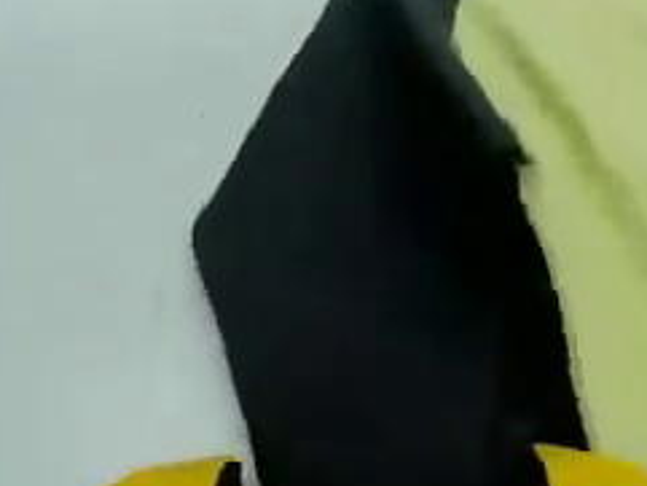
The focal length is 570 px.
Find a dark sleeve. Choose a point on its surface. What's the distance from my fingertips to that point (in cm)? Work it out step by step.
Where the fingertips would meet: pixel (377, 422), depth ≈ 12.4 cm
Dark sleeve: pixel (371, 269), depth ≈ 16.9 cm
Ahead = object depth - fingertip depth = 16.9 - 12.4 = 4.5 cm
Right of the fingertips ≈ -0.2 cm
Down from the fingertips ≈ -3.0 cm
Straight-line distance = √(ahead² + right² + down²) = √(4.5² + (-0.2)² + (-3.0)²) = 5.4 cm
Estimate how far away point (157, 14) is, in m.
0.250
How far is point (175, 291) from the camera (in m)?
0.161
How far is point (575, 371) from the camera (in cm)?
15.6
